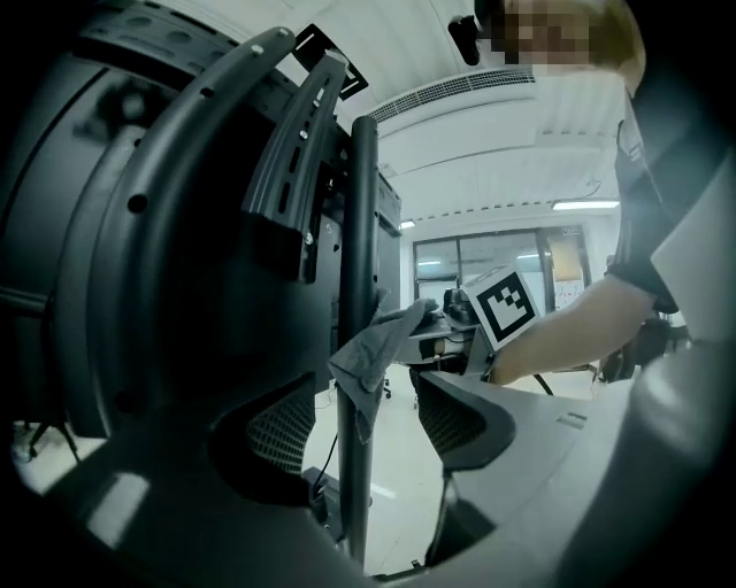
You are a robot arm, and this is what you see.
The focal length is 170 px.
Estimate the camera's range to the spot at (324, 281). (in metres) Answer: The spot at (324, 281) sits about 0.281 metres away.
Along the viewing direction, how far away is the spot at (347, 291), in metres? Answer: About 0.210 metres.
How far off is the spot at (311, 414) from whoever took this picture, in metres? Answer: 0.084 metres or so.
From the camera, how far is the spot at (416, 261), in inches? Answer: 150.6 inches from the camera.
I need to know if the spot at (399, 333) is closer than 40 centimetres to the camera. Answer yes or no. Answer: yes
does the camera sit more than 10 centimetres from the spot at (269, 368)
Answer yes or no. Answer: yes
